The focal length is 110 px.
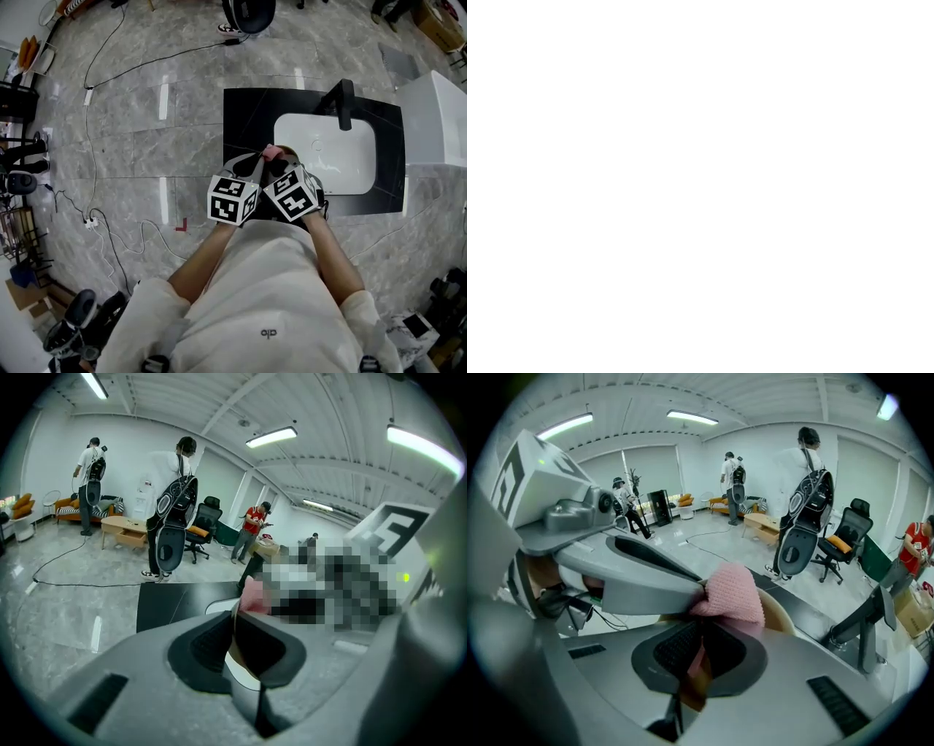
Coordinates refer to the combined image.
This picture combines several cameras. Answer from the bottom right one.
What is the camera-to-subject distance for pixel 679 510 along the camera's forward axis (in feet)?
10.554

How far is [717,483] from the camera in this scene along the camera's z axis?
356.7 centimetres

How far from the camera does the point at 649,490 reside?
2.828 meters

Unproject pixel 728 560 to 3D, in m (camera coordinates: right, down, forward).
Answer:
(0.370, 0.012, 1.620)

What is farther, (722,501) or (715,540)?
(722,501)

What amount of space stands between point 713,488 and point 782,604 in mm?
4440

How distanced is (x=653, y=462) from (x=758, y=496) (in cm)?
318.9

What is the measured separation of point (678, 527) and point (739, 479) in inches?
77.28

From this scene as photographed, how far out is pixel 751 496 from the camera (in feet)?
8.834

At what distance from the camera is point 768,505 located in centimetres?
249.8

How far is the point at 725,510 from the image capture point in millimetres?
3051

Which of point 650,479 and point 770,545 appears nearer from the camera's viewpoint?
point 770,545

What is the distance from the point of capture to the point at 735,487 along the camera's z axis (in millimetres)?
2219

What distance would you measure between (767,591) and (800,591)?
1.223 meters

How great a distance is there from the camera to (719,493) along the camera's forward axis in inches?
148.85

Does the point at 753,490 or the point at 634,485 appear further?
the point at 753,490

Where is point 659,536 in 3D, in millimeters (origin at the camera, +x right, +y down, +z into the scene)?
(-1114, -611, 2646)
